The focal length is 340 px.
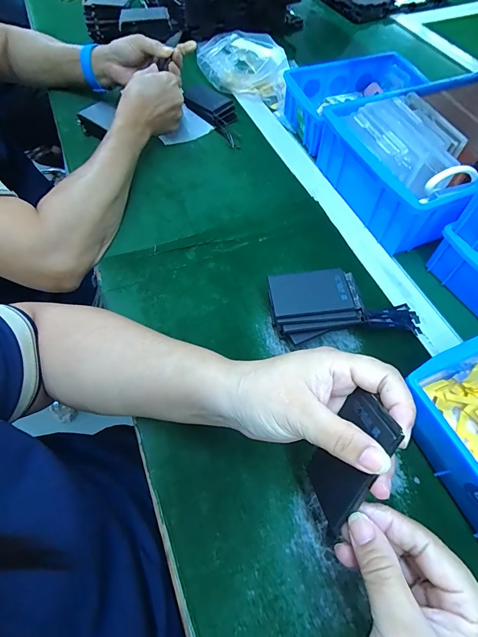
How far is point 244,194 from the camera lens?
1.528 feet

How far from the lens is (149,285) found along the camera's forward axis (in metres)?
0.387

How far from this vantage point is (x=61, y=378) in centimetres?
27.7

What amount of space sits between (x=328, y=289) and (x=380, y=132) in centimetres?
24.4

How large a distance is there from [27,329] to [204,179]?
0.318 metres

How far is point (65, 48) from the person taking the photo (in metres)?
0.548

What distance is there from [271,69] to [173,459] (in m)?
0.598

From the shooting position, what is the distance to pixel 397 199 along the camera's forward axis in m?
0.367

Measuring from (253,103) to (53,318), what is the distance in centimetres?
51.5

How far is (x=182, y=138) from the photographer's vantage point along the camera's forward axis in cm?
53.2

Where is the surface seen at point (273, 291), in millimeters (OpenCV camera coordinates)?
(33, -27, 325)

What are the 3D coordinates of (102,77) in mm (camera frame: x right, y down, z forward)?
(-218, -384, 535)

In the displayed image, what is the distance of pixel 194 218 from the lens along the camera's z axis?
0.443 metres

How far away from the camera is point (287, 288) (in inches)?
12.80

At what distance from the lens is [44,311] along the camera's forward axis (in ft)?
0.994

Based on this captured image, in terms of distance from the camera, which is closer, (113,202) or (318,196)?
(113,202)

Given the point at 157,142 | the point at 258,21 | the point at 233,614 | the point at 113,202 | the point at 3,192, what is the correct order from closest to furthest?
the point at 233,614
the point at 3,192
the point at 113,202
the point at 157,142
the point at 258,21

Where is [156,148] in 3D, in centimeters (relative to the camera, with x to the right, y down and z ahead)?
(-12.8, -26.4, 52.2)

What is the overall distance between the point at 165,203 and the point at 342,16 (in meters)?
0.713

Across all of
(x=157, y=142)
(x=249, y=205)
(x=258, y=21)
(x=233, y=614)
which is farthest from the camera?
(x=258, y=21)

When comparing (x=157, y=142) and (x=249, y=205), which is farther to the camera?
(x=157, y=142)

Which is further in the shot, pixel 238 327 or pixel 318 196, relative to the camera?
pixel 318 196

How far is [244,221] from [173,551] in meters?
0.361
